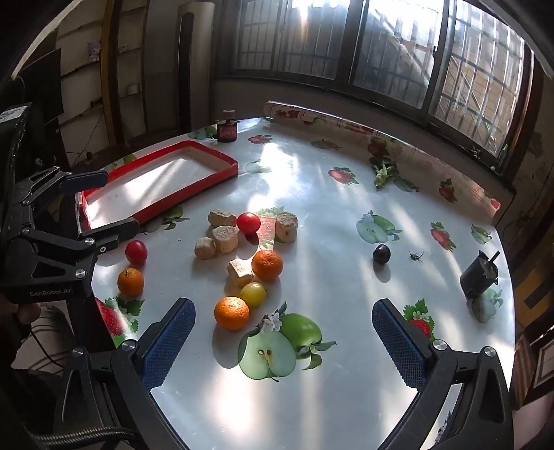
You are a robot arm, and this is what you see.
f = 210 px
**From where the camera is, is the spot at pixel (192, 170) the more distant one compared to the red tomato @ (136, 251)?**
yes

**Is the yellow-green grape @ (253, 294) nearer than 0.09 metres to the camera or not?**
no

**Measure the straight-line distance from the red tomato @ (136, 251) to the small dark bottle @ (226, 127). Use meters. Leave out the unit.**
0.430

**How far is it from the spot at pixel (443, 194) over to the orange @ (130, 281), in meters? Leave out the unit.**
0.760

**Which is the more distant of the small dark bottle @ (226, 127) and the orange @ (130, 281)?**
small dark bottle

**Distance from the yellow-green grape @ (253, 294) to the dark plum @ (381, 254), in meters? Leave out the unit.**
0.189

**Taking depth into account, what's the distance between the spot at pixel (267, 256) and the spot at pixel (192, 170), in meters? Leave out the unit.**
0.294

